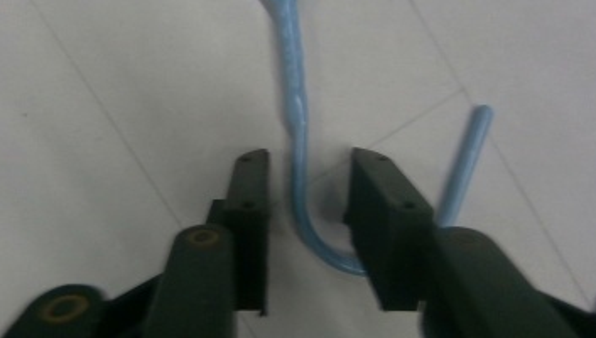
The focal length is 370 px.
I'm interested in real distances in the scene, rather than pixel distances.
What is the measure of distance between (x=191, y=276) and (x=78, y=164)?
7.2 cm

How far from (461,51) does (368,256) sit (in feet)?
0.220

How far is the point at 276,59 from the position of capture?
0.105 meters

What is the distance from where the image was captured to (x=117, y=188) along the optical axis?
108 millimetres

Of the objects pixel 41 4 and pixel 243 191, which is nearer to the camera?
pixel 243 191

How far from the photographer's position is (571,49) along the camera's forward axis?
0.359 feet

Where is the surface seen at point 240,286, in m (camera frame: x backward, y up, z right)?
(-0.072, -0.023, -0.011)

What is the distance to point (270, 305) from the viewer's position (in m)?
0.114

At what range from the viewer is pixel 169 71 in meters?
0.104

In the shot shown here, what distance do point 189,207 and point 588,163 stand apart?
0.120 metres

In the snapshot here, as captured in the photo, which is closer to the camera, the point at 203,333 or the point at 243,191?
the point at 203,333

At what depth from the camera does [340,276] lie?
114mm

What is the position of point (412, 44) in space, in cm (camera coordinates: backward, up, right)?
(-10.7, 3.6, 3.3)

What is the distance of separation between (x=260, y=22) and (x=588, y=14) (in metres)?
0.093

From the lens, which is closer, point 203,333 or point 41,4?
point 203,333

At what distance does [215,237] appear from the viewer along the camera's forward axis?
0.067m

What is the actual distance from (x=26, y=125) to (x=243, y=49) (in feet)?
0.226

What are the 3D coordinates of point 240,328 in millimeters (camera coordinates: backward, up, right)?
(-115, -50, -18)

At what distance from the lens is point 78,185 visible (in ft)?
0.351

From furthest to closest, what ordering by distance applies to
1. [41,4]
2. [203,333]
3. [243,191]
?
[41,4]
[243,191]
[203,333]

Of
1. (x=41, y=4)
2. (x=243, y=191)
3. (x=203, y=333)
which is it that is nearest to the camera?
(x=203, y=333)

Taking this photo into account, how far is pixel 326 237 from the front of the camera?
0.369 ft

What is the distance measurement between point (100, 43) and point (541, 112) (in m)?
0.130
